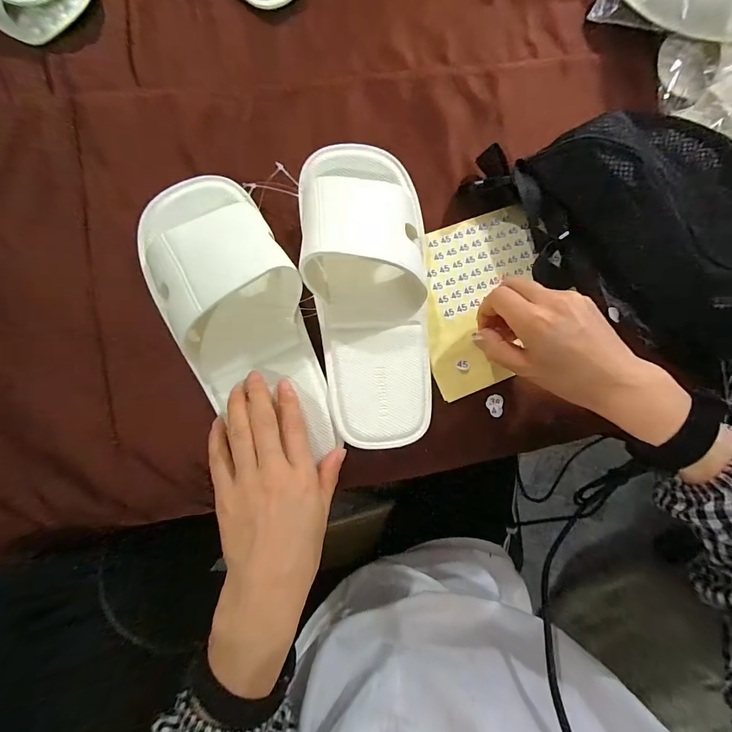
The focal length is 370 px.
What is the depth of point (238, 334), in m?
0.291
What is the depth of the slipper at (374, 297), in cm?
31.8
